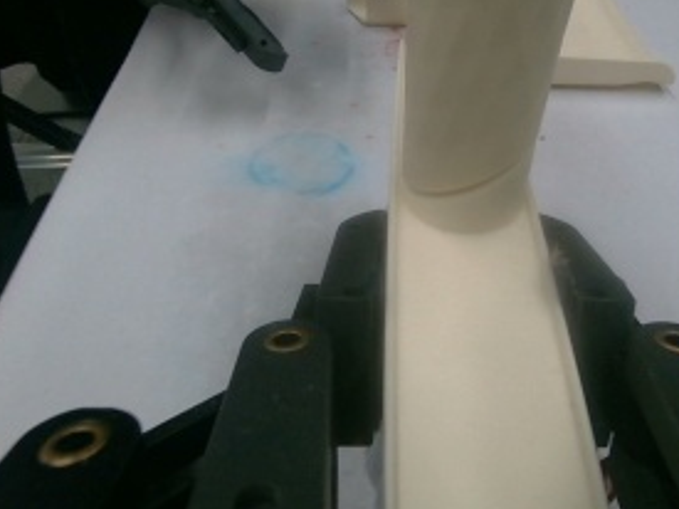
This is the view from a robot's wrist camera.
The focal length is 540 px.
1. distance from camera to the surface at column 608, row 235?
205 millimetres
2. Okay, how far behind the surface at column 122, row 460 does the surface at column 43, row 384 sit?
121 millimetres
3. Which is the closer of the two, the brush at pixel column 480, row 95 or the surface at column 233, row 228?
The brush at pixel column 480, row 95
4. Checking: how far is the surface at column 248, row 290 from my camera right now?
200 millimetres
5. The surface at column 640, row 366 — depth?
64 millimetres
